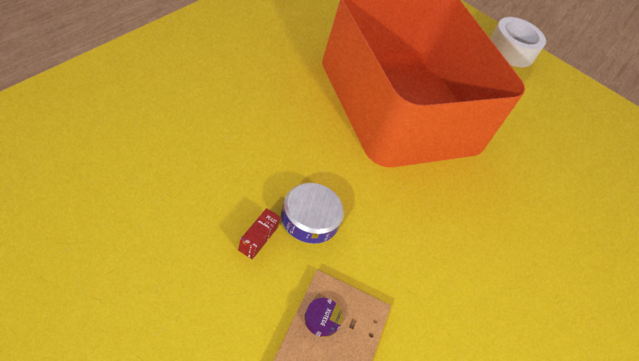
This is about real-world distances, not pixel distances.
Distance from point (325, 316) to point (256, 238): 5.2 inches
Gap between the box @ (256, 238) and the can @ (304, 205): 0.3 inches
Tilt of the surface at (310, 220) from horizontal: 0°
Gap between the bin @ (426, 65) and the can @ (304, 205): 4.8 inches
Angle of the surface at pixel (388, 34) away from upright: 0°
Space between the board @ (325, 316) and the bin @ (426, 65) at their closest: 9.1 inches
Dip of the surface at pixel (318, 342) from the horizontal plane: 0°
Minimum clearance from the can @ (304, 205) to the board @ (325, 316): 1.7 inches
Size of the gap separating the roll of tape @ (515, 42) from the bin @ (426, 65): 6.4 inches
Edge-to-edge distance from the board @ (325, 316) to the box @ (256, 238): 3.1 inches
